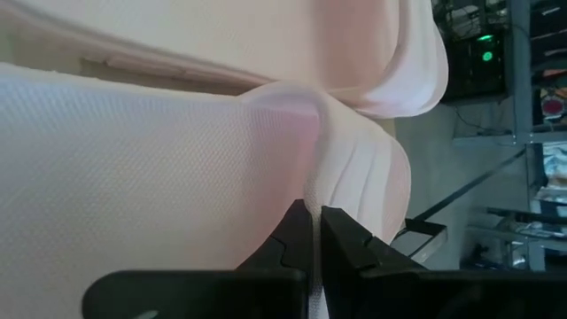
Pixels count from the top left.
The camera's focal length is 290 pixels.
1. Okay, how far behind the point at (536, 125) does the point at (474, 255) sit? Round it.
Estimated 0.6 m.
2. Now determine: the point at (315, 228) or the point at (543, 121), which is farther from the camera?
Looks like the point at (543, 121).
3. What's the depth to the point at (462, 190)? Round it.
The camera is 2.7 m from the point at (462, 190).
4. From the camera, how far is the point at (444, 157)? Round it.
Close to 2.5 m.
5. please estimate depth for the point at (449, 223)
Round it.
Somewhere near 2.5 m.
